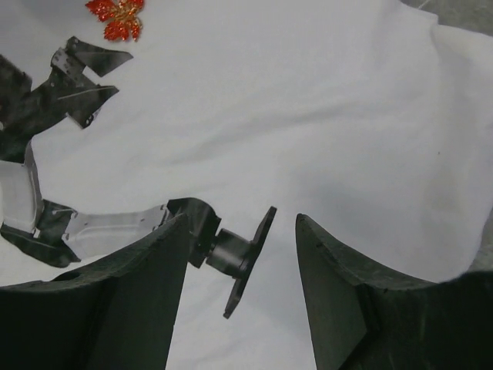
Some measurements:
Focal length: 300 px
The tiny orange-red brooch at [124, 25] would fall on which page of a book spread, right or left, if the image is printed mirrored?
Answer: Right.
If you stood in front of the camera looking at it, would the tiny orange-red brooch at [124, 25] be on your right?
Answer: Yes.
